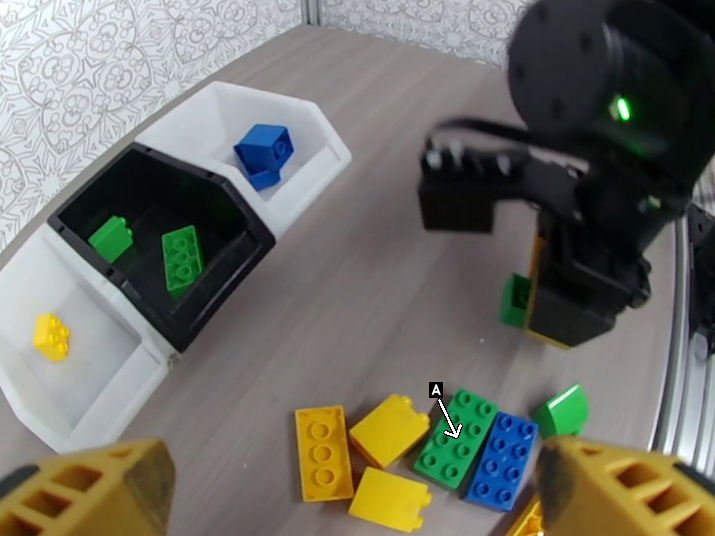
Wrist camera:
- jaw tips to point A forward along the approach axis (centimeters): 10.9
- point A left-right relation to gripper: right
